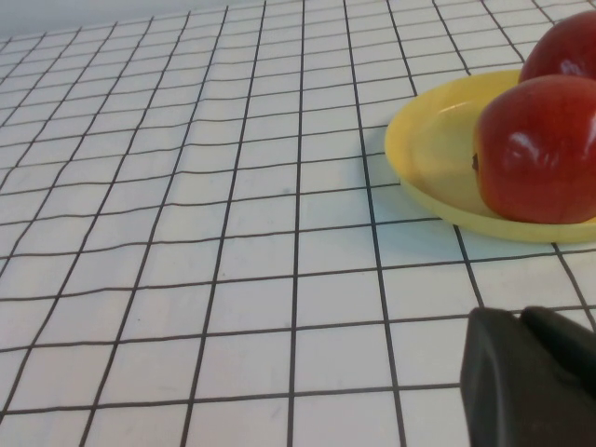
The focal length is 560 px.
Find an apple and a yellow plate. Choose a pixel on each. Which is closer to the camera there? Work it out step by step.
Apple: pixel (540, 150), depth ≈ 27.1 cm
Yellow plate: pixel (424, 150), depth ≈ 39.6 cm
Comparison: 27.1 < 39.6
Closer to the camera: apple
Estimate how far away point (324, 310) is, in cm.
29.8
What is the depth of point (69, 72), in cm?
63.7
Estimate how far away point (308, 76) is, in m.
0.527
